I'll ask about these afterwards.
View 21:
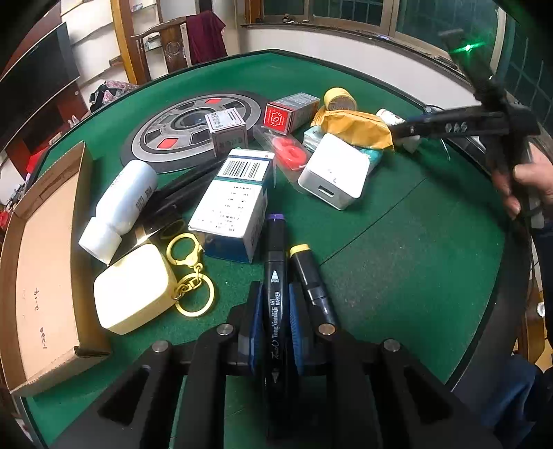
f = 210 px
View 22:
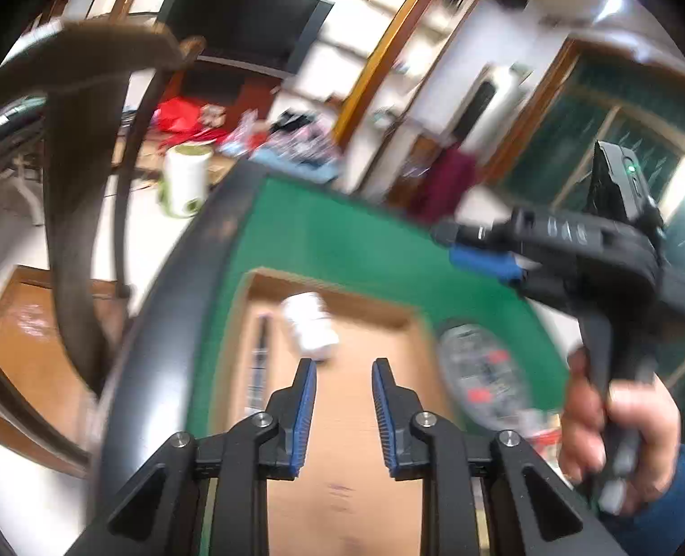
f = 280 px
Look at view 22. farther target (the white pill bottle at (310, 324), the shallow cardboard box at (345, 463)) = The white pill bottle.
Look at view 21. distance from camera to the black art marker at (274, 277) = 11.9 centimeters.
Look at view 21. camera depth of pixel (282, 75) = 36.9 centimeters.
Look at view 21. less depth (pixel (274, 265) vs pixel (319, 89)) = Pixel (274, 265).
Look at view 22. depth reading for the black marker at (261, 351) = 23.5 centimeters.
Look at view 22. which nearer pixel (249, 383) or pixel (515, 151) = Pixel (249, 383).
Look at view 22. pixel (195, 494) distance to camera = 4.9 centimeters.
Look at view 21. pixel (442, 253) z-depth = 14.2 centimeters.
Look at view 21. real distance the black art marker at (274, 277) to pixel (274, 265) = 0.7 centimeters.
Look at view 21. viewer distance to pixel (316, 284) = 12.0 centimeters.
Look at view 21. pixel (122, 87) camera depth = 105.1 centimeters.
